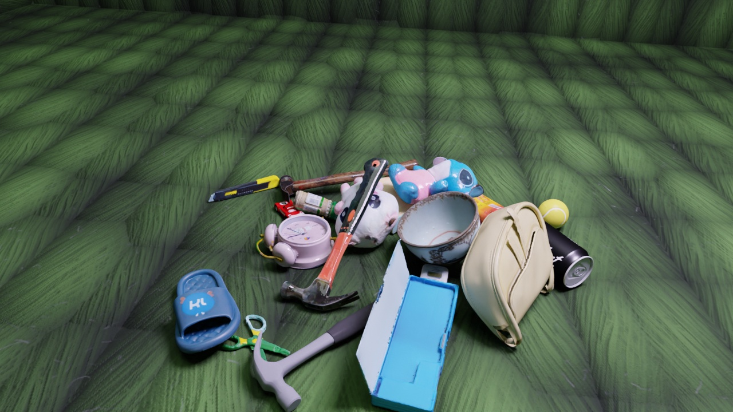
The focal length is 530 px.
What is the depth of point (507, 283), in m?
0.862
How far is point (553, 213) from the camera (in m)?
1.119
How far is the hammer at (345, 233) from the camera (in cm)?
98.2
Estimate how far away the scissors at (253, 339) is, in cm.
84.1
